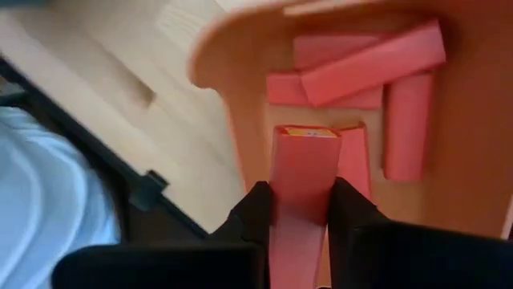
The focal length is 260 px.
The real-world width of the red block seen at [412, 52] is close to 0.024 m.
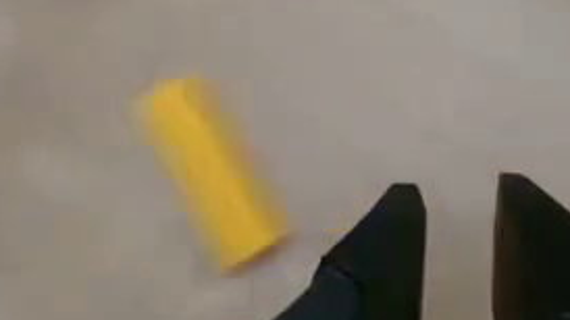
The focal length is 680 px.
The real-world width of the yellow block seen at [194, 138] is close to 0.028 m.
